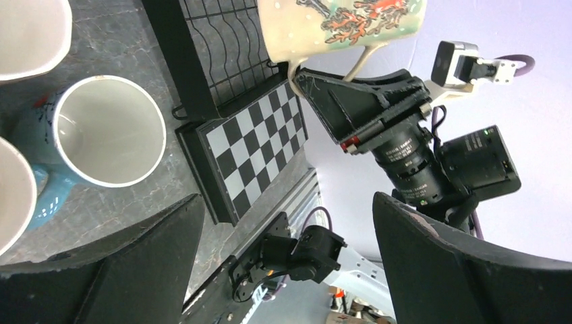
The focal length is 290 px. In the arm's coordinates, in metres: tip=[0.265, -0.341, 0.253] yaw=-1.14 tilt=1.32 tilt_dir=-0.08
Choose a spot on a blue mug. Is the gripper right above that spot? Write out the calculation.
Blue mug: pixel (88, 136)
Where the gripper would land: (52, 201)
Error right in the image ≈ 0.019 m
Error up in the image ≈ 0.062 m
Image right, in the arm's axes = (cos(yaw), sin(yaw)) = (cos(-1.14), sin(-1.14)) = (0.418, -0.909)
Image up, in the arm's axes = (-sin(yaw), cos(yaw)) = (0.909, 0.418)
Move = error right × image right + error up × image up = 0.019 × (0.418, -0.909) + 0.062 × (0.909, 0.418) = (0.064, 0.009) m
Target = tip + move = (0.265, -0.341) + (0.064, 0.009) = (0.329, -0.332) m
Length of the move = √(0.064² + 0.009²) = 0.065 m
Lined up (within 0.02 m)? 0.065 ≥ 0.02, so no
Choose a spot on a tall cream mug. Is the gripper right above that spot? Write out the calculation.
Tall cream mug: pixel (310, 27)
Where the gripper would land: (52, 201)
Error right in the image ≈ 0.085 m
Error up in the image ≈ 0.148 m
Image right, in the arm's axes = (cos(yaw), sin(yaw)) = (cos(-1.14), sin(-1.14)) = (0.418, -0.909)
Image up, in the arm's axes = (-sin(yaw), cos(yaw)) = (0.909, 0.418)
Move = error right × image right + error up × image up = 0.085 × (0.418, -0.909) + 0.148 × (0.909, 0.418) = (0.170, -0.015) m
Target = tip + move = (0.265, -0.341) + (0.170, -0.015) = (0.435, -0.356) m
Length of the move = √(0.170² + (-0.015)²) = 0.171 m
Lined up (within 0.02 m)? 0.171 ≥ 0.02, so no
